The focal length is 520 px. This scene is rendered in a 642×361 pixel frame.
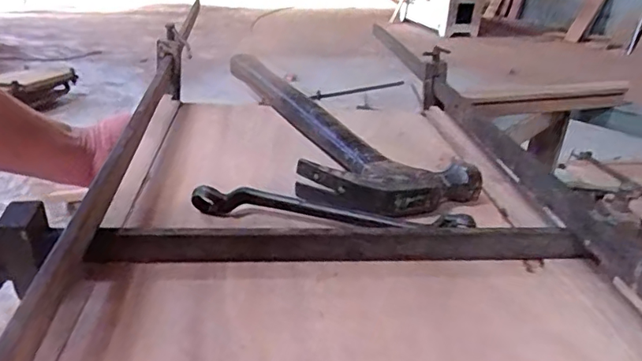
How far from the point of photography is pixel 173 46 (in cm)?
57.1

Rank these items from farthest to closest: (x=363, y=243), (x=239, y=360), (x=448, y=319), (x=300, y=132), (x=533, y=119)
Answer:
(x=533, y=119) > (x=300, y=132) > (x=363, y=243) > (x=448, y=319) > (x=239, y=360)

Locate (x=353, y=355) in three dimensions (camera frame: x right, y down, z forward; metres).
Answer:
(0.016, 0.087, 0.261)

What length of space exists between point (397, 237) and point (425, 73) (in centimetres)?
39.5

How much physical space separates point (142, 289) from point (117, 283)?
15mm

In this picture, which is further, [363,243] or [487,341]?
[363,243]

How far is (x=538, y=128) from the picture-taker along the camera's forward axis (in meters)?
0.765

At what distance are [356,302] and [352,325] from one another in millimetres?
19

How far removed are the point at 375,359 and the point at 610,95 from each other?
26.67 inches

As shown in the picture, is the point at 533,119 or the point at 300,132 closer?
the point at 300,132

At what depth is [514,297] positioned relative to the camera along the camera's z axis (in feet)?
1.017

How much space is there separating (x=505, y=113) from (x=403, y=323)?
1.676 ft

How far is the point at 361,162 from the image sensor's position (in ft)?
1.373

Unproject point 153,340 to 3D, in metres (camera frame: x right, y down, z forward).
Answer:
(-0.084, 0.080, 0.262)

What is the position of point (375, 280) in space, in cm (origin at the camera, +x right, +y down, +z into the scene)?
(3.3, 6.1, 31.8)

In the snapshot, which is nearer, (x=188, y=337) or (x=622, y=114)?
(x=188, y=337)

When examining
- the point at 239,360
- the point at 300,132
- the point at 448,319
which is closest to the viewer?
the point at 239,360

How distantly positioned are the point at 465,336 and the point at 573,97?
0.580 m

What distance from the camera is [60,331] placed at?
0.260 meters

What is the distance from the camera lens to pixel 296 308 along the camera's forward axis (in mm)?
293

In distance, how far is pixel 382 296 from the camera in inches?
12.01

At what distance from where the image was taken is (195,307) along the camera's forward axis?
0.941 feet

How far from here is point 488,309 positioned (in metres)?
0.301
